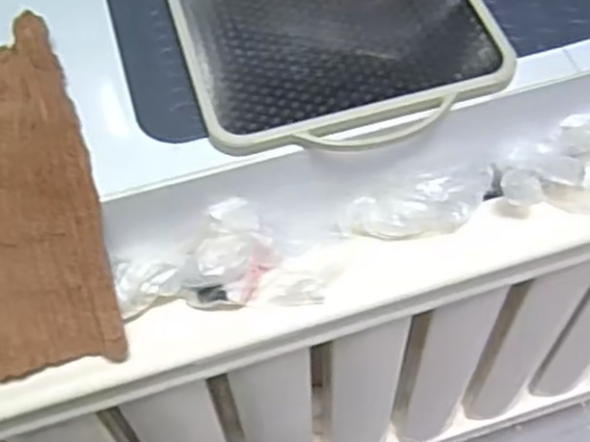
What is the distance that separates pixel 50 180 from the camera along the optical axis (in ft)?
1.823

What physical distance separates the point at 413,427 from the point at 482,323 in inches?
11.25

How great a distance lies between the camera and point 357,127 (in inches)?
22.95

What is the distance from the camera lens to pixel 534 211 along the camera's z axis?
66.5 cm

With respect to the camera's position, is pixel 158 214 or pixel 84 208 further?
pixel 158 214

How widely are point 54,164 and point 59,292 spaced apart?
0.095 m

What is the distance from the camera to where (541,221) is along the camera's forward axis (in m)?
0.663

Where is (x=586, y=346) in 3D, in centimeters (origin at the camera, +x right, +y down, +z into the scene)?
(36.6, 15.7, 98.4)

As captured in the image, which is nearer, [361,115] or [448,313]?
[361,115]

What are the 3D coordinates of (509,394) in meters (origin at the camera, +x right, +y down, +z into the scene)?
(0.284, 0.229, 1.037)

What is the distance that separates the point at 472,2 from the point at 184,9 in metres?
0.238

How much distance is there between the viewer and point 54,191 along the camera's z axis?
55.3 cm

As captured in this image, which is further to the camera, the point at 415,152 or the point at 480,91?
the point at 415,152

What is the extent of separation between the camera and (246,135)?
1.856ft

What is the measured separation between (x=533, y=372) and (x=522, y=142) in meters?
0.433

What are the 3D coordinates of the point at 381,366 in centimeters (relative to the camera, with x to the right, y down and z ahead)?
(9.0, 15.1, 81.3)

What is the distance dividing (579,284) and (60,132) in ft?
1.736

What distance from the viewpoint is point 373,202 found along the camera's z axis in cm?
65.4

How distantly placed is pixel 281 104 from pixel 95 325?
0.217 meters

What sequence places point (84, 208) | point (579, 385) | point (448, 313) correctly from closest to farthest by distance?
point (84, 208), point (448, 313), point (579, 385)

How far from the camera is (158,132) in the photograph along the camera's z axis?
58.9 centimetres

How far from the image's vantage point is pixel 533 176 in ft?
2.130

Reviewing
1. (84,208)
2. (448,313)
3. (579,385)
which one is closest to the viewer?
(84,208)
